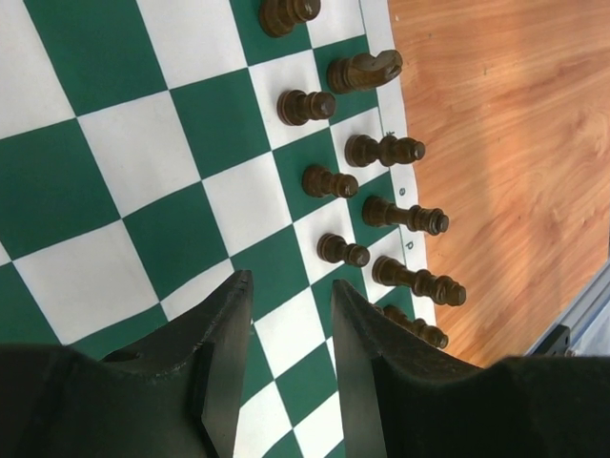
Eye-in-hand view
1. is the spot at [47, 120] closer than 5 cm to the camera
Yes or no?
No.
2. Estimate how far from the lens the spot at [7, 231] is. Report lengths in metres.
~0.130 m.
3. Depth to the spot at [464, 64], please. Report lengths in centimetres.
~27.2 cm.
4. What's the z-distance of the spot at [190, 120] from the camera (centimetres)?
~16.3 cm.
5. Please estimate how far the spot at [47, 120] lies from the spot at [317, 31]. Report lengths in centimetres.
~12.4 cm.
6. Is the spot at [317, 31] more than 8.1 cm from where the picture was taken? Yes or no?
Yes.
